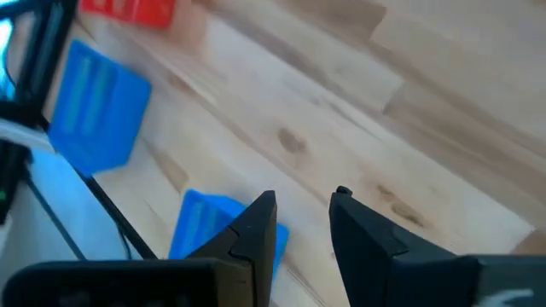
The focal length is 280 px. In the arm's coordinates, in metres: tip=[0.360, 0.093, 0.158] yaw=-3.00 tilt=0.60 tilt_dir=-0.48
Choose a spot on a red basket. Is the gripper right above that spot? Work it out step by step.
Red basket: at (135, 15)
Going straight down, the gripper lands at: (378, 171)
Error right in the image ≈ -0.267 m
Error up in the image ≈ 0.179 m
Image right, in the arm's axes = (cos(yaw), sin(yaw)) = (cos(-3.00), sin(-3.00)) = (-0.990, -0.141)
Image up, in the arm's axes = (-sin(yaw), cos(yaw)) = (0.141, -0.990)
Move = error right × image right + error up × image up = -0.267 × (-0.990, -0.141) + 0.179 × (0.141, -0.990) = (0.290, -0.140) m
Target = tip + move = (0.360, 0.093) + (0.290, -0.140) = (0.650, -0.047) m
Length of the move = √(0.290² + (-0.140)²) = 0.322 m
Lined up (within 0.02 m)? 0.322 ≥ 0.02, so no
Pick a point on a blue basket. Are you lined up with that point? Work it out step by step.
Blue basket: at (103, 97)
Going straight down, the gripper lands at: (378, 171)
Error right in the image ≈ -0.334 m
Error up in the image ≈ 0.087 m
Image right, in the arm's axes = (cos(yaw), sin(yaw)) = (cos(-3.00), sin(-3.00)) = (-0.990, -0.141)
Image up, in the arm's axes = (-sin(yaw), cos(yaw)) = (0.141, -0.990)
Move = error right × image right + error up × image up = -0.334 × (-0.990, -0.141) + 0.087 × (0.141, -0.990) = (0.343, -0.039) m
Target = tip + move = (0.360, 0.093) + (0.343, -0.039) = (0.703, 0.054) m
Length of the move = √(0.343² + (-0.039)²) = 0.345 m
Lined up (within 0.02 m)? 0.345 ≥ 0.02, so no
